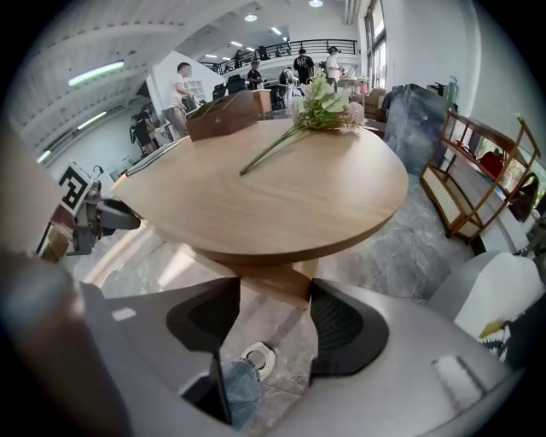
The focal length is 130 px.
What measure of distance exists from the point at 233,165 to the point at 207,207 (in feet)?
0.247

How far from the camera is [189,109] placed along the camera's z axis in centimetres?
245.4

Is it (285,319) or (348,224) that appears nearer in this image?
(348,224)

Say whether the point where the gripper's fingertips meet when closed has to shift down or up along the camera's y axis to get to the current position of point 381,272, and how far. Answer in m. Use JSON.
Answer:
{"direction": "down", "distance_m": 0.178}

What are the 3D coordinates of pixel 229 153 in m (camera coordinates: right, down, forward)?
(-0.071, -0.099, 0.185)

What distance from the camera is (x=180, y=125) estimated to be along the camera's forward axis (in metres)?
2.461

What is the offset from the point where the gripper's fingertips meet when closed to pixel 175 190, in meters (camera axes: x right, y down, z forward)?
(-0.111, -0.082, 0.022)

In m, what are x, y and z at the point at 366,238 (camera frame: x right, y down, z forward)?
(0.058, 0.015, 0.070)

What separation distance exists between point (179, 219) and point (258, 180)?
76 millimetres

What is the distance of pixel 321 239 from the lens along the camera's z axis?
0.066 m

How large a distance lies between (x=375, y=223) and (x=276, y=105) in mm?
4604

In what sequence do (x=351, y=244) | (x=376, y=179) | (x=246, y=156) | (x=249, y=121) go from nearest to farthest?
(x=351, y=244)
(x=376, y=179)
(x=246, y=156)
(x=249, y=121)

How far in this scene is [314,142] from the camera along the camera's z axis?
0.173 metres

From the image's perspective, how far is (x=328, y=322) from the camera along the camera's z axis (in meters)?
0.062

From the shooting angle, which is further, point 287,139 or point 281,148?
point 287,139

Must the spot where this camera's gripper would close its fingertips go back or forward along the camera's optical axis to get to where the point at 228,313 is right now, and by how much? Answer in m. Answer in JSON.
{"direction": "back", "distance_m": 0.034}

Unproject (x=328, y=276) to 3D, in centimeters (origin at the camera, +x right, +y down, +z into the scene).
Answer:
(20.2, 23.4, 43.8)

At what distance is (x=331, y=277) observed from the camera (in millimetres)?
434

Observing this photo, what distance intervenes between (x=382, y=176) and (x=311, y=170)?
0.071 meters

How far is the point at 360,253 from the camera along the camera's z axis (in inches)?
18.83

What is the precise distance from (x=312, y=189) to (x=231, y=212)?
2.48 inches

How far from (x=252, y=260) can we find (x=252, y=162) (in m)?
0.106

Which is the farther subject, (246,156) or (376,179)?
(246,156)

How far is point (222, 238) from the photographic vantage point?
74 millimetres

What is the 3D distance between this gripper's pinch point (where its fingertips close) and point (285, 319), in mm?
393

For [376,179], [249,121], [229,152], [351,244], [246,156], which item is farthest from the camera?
[249,121]

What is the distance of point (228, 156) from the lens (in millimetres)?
175
